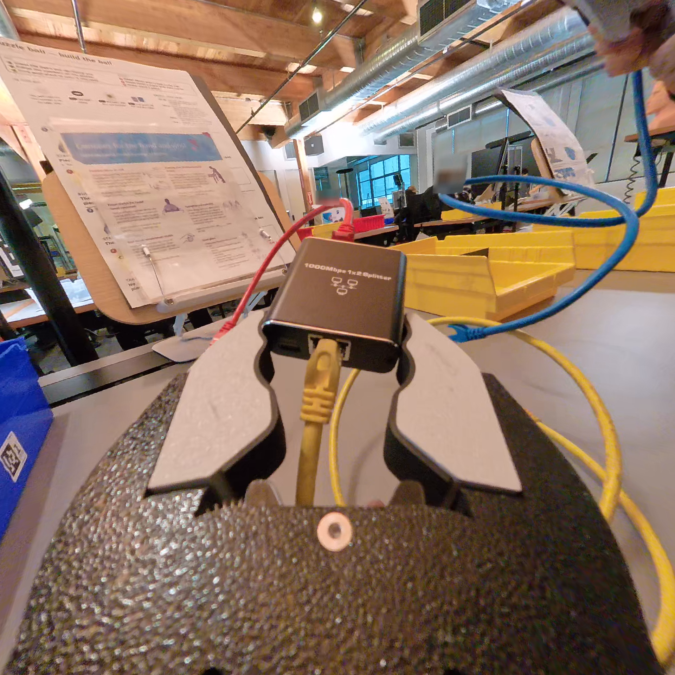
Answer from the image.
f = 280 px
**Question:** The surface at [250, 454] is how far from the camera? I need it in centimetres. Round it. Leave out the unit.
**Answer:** 7

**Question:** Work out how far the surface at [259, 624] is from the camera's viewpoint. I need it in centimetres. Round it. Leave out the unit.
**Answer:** 4

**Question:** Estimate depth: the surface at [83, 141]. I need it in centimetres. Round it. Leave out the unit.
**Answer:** 40

